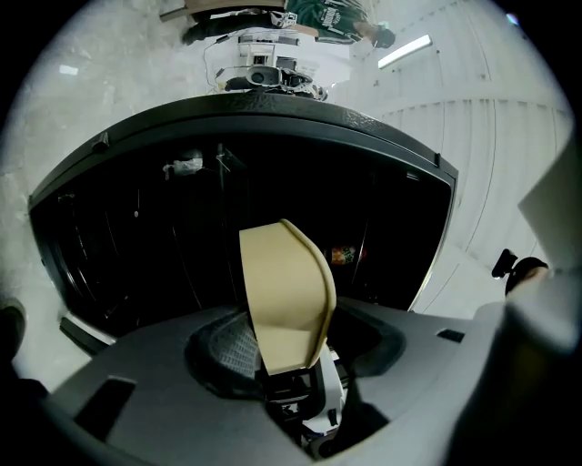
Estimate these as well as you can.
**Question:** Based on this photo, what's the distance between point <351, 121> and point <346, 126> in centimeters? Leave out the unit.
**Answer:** 0.7

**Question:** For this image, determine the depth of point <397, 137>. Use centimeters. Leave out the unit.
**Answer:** 10.2

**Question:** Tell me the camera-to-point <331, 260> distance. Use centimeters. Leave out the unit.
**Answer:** 32.5

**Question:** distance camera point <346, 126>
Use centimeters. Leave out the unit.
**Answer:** 9.3

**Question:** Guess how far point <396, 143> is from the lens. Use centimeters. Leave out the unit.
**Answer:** 10.4

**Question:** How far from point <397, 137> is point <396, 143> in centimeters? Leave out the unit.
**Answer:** 0.6

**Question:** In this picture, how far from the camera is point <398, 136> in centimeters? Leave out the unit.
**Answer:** 10.1

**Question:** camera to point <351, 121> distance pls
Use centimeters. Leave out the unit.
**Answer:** 9.2

